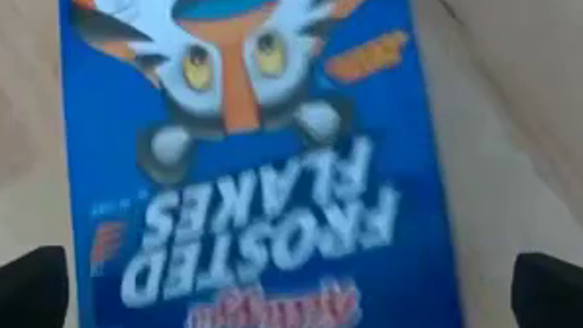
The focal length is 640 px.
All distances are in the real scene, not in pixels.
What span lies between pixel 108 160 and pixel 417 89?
59mm

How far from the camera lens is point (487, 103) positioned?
157mm

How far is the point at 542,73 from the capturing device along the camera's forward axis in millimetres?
157

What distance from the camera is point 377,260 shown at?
4.42 inches

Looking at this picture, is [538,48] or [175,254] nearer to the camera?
[175,254]

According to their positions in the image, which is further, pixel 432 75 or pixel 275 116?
pixel 432 75

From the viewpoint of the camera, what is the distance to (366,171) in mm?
115

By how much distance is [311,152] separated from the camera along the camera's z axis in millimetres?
117

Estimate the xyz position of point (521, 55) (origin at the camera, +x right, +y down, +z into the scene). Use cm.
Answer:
(5.5, -2.6, 15.9)

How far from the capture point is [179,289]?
0.115 metres

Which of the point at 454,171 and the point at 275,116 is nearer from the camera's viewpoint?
the point at 275,116

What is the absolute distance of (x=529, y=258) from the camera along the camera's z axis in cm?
10.9

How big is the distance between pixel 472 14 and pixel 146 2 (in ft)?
0.270

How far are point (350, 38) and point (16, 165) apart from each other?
104mm

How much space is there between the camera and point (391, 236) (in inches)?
4.43

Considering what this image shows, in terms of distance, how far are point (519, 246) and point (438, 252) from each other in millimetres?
48

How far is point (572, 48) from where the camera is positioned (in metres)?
0.157

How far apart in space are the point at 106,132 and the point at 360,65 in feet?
0.165

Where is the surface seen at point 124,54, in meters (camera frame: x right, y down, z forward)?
(-0.033, -0.022, 0.125)

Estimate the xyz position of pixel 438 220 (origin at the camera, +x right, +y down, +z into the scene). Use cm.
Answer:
(2.5, 1.0, 11.2)

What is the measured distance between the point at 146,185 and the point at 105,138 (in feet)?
0.043
